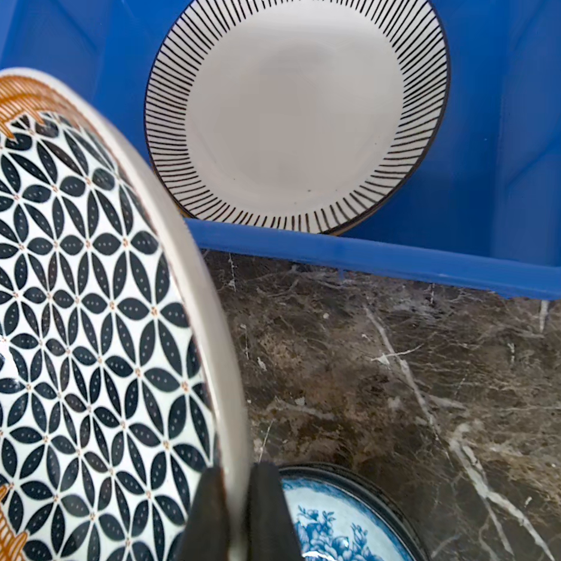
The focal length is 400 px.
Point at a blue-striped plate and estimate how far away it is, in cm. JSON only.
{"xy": [292, 88], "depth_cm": 30.8}
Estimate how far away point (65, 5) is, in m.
0.324
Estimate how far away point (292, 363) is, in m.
0.286
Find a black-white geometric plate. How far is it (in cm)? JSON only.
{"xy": [70, 338], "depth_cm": 17.6}
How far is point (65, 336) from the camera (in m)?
0.178
